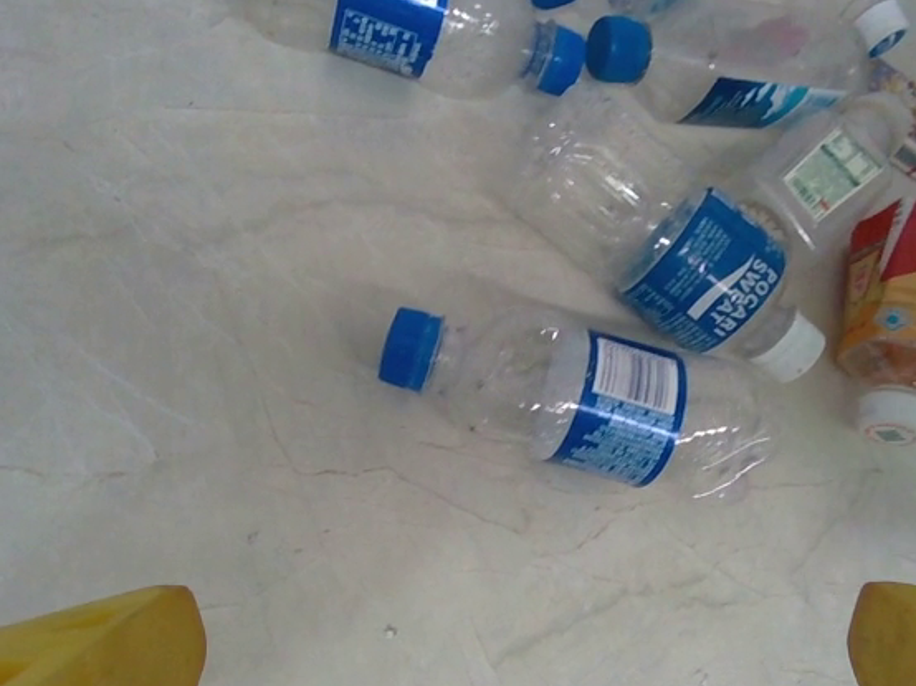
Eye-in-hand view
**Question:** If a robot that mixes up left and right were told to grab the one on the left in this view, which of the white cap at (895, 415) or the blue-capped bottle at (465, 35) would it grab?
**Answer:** The white cap.

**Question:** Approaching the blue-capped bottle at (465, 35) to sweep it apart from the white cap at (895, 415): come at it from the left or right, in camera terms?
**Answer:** Right.

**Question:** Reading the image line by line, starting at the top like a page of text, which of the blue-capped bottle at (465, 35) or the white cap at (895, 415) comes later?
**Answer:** The white cap.

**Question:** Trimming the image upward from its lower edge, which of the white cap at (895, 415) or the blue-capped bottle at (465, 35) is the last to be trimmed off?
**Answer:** The blue-capped bottle.

